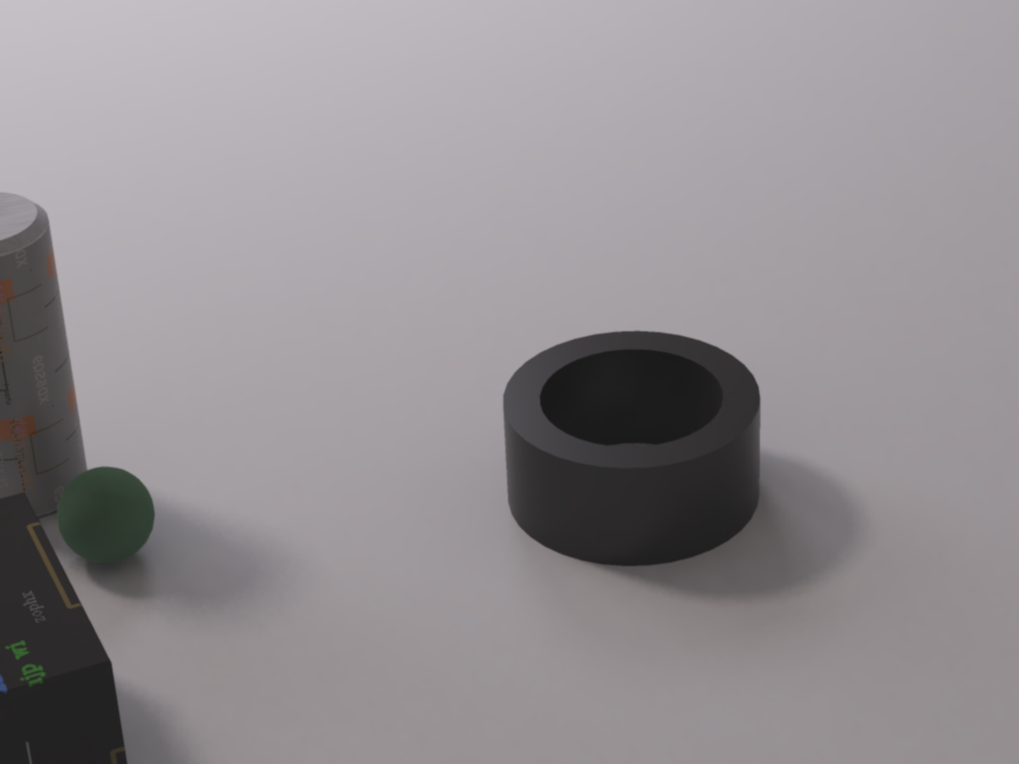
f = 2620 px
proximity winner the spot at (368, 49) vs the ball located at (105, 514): the ball located at (105, 514)
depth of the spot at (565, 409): 1119 millimeters
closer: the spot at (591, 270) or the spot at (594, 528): the spot at (594, 528)
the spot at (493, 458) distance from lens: 1137 millimeters
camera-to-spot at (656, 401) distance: 1129 millimeters
